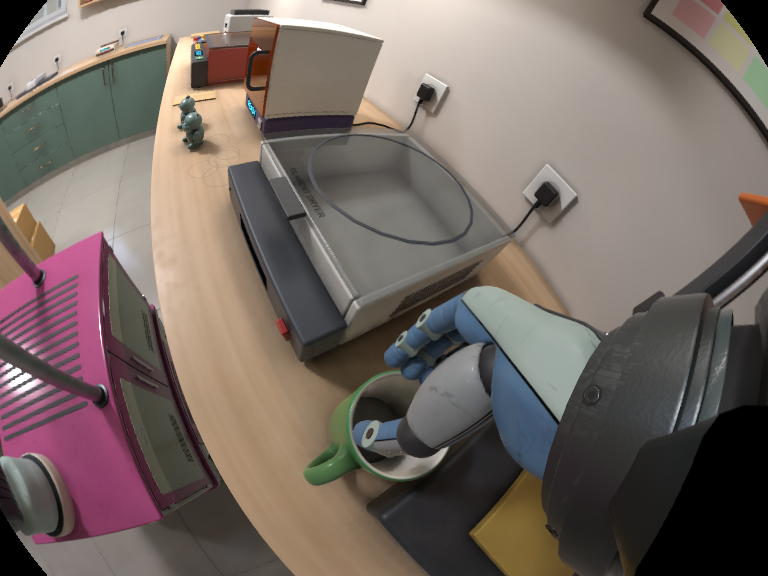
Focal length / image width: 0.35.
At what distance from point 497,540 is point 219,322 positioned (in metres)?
0.35

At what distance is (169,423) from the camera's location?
0.52m

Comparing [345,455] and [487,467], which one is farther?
[487,467]

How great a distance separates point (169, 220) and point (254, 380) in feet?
0.83

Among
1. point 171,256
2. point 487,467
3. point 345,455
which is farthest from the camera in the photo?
point 171,256

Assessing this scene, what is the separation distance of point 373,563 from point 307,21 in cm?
84.4

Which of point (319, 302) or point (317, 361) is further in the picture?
point (317, 361)

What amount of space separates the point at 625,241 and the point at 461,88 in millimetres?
470

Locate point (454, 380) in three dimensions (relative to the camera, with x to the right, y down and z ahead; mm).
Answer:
(21, 27, 73)

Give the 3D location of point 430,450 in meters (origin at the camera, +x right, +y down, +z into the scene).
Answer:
(0.016, 0.057, 0.080)

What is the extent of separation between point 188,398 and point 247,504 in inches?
4.48

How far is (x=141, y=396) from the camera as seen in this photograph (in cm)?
43.1

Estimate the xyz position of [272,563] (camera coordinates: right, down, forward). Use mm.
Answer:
(-436, 1077, 572)

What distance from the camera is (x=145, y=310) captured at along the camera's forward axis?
2.294 ft

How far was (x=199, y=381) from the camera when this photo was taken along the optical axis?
205 millimetres

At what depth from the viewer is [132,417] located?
34.2 centimetres

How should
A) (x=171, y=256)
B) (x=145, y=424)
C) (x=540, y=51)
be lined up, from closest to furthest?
(x=171, y=256), (x=540, y=51), (x=145, y=424)

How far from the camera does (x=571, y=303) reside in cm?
46.0

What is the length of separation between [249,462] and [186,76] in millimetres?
1089

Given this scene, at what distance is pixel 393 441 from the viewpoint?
0.09 metres

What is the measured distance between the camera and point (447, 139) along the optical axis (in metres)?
0.56

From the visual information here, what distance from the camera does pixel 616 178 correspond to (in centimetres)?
30.9

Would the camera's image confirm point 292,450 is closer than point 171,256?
Yes
